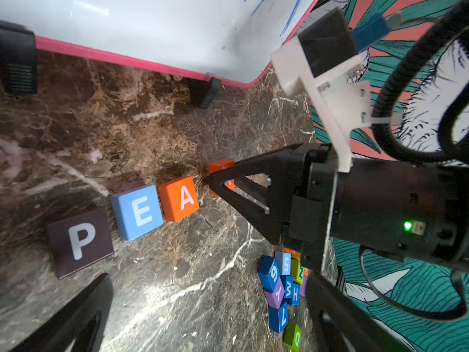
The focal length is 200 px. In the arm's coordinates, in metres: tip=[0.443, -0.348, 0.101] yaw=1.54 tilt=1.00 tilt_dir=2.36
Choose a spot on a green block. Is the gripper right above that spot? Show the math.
Green block: at (294, 264)
Going straight down, the gripper lands at: (132, 257)
Gap right in the picture ≈ 0.281 m
Gap up in the picture ≈ -0.051 m
Picture right, in the arm's axes = (cos(yaw), sin(yaw)) = (cos(1.54), sin(1.54)) = (0.031, 1.000)
Picture up, in the arm's axes = (-sin(yaw), cos(yaw)) = (-1.000, 0.031)
Move = gap right * picture right + gap up * picture up = 0.281 * (0.031, 1.000) + (-0.051) * (-1.000, 0.031) = (0.060, 0.279) m
Target = tip + move = (0.443, -0.348) + (0.060, 0.279) = (0.503, -0.069) m
Distance to move = sqrt(0.060^2 + 0.279^2) = 0.285 m
Lined up (within 0.02 m)? 0.285 >= 0.02, so no
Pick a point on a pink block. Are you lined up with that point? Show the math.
Pink block: at (274, 297)
Going straight down, the gripper lands at: (132, 257)
Gap right in the picture ≈ 0.203 m
Gap up in the picture ≈ -0.078 m
Picture right, in the arm's axes = (cos(yaw), sin(yaw)) = (cos(1.54), sin(1.54)) = (0.031, 1.000)
Picture up, in the arm's axes = (-sin(yaw), cos(yaw)) = (-1.000, 0.031)
Move = gap right * picture right + gap up * picture up = 0.203 * (0.031, 1.000) + (-0.078) * (-1.000, 0.031) = (0.084, 0.201) m
Target = tip + move = (0.443, -0.348) + (0.084, 0.201) = (0.527, -0.147) m
Distance to move = sqrt(0.084^2 + 0.201^2) = 0.218 m
Lined up (within 0.02 m)? 0.218 >= 0.02, so no
